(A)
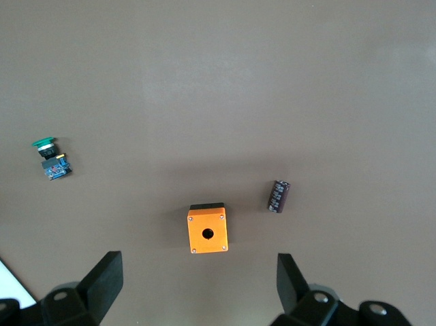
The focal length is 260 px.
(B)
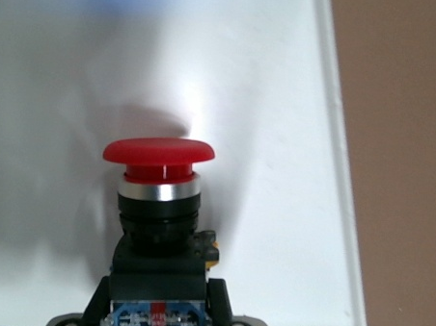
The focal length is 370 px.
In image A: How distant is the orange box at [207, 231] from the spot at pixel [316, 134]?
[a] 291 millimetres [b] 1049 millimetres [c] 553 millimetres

a

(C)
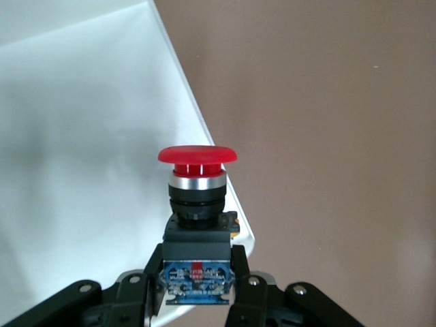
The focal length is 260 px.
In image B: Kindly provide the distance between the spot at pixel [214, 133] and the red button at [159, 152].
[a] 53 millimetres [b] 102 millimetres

a

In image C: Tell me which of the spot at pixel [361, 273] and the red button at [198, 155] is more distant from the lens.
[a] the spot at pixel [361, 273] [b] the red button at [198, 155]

a

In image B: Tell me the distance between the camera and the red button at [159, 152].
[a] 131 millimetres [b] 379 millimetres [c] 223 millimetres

a

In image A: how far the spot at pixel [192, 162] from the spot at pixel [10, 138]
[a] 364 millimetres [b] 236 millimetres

a

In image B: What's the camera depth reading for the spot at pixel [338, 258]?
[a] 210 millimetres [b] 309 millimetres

a

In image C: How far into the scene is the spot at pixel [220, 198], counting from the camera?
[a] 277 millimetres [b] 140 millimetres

b

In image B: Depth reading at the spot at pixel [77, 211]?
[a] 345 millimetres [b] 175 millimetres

b

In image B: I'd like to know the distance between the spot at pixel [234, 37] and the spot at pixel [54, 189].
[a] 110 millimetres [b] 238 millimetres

a

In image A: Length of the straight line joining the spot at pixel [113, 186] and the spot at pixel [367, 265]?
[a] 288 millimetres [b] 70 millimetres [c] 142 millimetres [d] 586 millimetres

d

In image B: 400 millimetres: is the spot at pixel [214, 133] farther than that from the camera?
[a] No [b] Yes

a

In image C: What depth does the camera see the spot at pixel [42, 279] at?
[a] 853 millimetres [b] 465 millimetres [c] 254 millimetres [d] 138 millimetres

c

